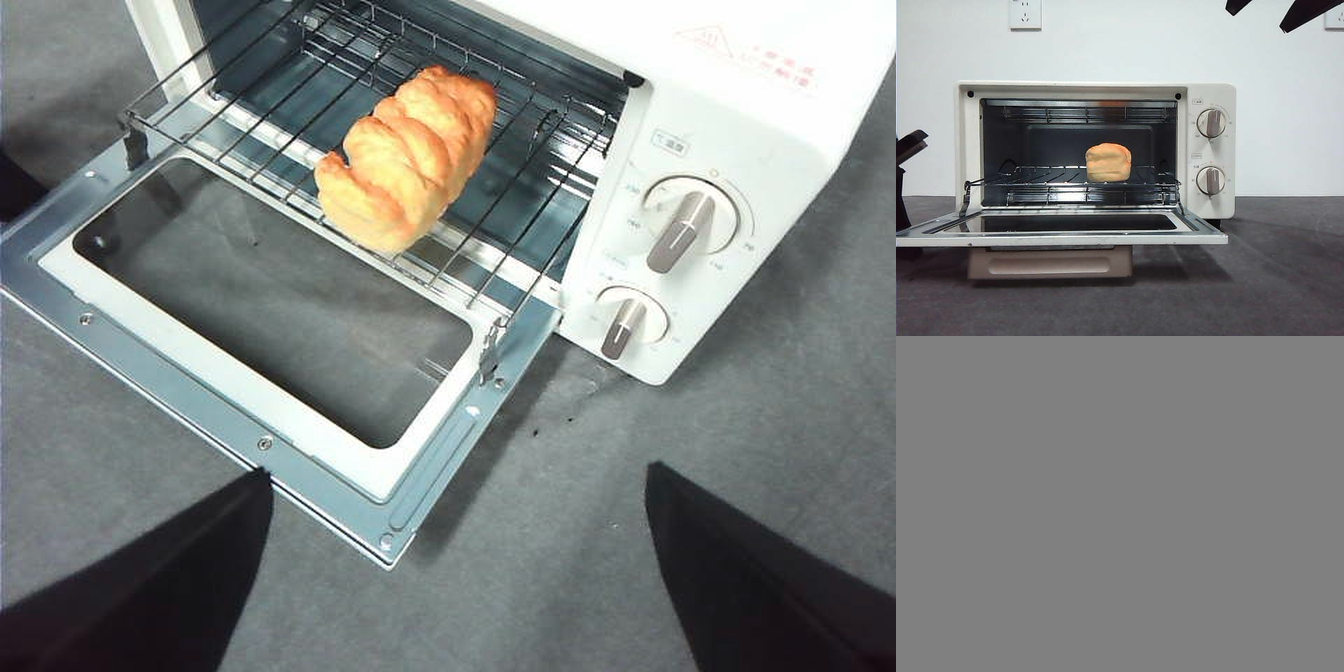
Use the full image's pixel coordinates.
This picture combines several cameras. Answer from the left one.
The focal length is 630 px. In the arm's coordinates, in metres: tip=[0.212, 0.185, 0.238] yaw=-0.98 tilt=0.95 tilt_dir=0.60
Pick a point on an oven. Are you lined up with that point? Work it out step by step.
Oven: pixel (762, 99)
Where the gripper would land if it went straight down: (457, 645)
Offset right in the picture ≈ 0.096 m
Offset up in the picture ≈ 0.134 m
Picture right, in the arm's axes = (cos(yaw), sin(yaw)) = (cos(-0.98), sin(-0.98)) = (0.557, -0.830)
Picture up, in the arm's axes = (-sin(yaw), cos(yaw)) = (0.830, 0.557)
Move = offset right × picture right + offset up × picture up = 0.096 × (0.557, -0.830) + 0.134 × (0.830, 0.557) = (0.165, -0.005) m
Target = tip + move = (0.212, 0.185) + (0.165, -0.005) = (0.377, 0.180) m
Distance to move = √(0.165² + (-0.005)²) = 0.165 m
Lined up (within 0.02 m)? 0.165 ≥ 0.02, so no
